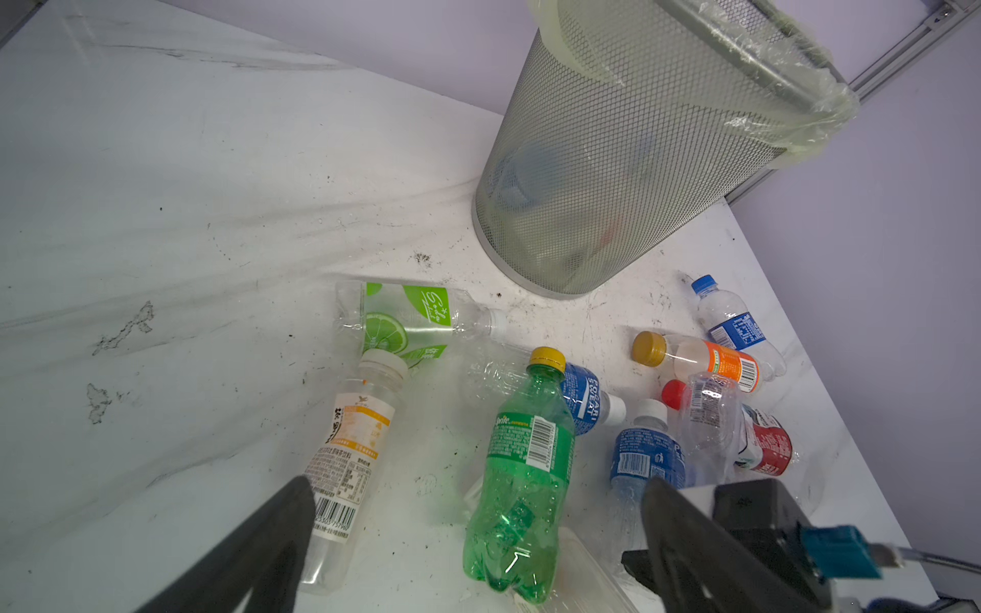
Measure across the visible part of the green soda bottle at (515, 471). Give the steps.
Actual size ≈ 5.8 cm
Endpoints: (485, 466), (569, 480)
Size in the image = √((569 − 485)² + (480 − 466)²) = 85 px
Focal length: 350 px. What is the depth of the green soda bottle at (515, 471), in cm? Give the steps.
Distance = focal length × actual size ÷ size in the image = 350 × 5.8 ÷ 85 = 23.9 cm
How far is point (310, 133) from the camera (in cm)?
42.1
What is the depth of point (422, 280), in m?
0.385
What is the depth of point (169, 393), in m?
0.258
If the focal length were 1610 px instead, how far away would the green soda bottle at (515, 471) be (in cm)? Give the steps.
Distance = focal length × actual size ÷ size in the image = 1610 × 5.8 ÷ 85 = 109.9 cm
